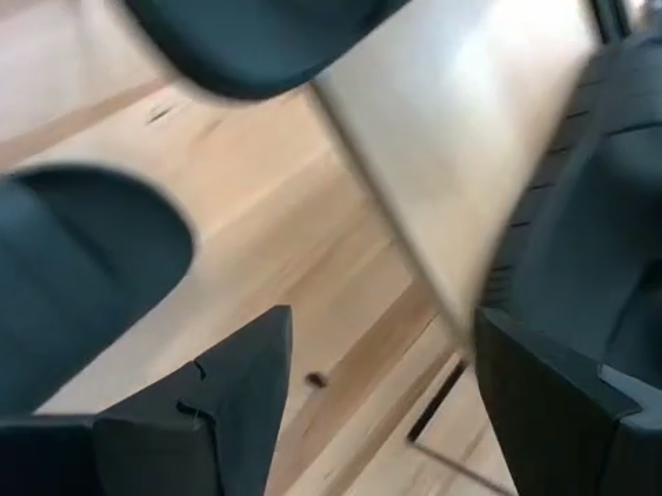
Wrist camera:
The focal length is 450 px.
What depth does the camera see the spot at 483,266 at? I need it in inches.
8.1
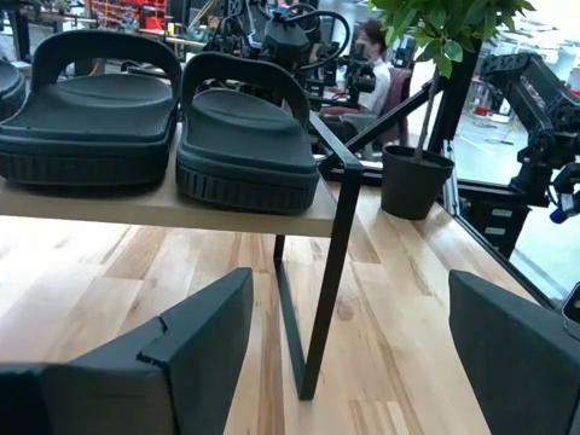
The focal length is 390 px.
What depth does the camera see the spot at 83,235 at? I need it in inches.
18.4
